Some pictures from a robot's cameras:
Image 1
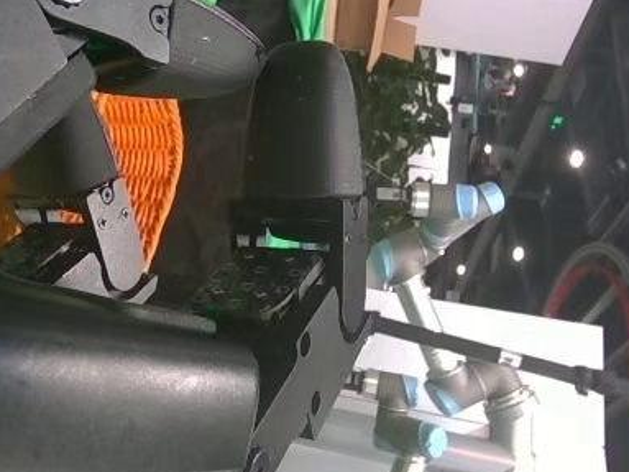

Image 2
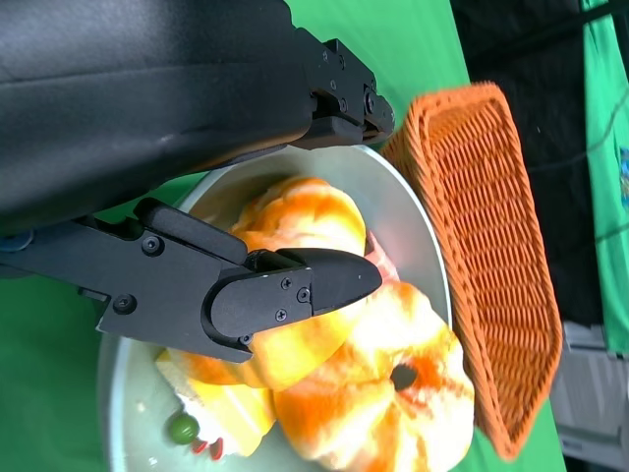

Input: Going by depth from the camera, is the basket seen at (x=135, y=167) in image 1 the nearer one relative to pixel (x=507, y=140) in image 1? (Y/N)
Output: Y
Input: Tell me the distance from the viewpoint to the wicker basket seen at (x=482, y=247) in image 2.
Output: Roughly 0.41m
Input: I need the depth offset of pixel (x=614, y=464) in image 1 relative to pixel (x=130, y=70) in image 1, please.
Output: Roughly 4.08m
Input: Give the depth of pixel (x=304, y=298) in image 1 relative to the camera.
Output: Roughly 0.13m
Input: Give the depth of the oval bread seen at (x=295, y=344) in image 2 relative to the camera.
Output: Roughly 0.14m
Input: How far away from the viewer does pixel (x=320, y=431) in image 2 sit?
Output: Roughly 0.16m
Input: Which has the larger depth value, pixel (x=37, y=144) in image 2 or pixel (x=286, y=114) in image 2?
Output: Pixel (x=286, y=114) in image 2
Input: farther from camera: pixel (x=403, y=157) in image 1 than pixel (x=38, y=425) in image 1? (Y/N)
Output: Y
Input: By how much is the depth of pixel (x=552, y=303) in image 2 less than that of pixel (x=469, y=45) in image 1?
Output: 2.37m
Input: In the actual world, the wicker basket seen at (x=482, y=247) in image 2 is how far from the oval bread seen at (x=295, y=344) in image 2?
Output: Roughly 0.33m
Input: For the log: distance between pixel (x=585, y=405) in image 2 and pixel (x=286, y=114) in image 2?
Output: Roughly 1.24m
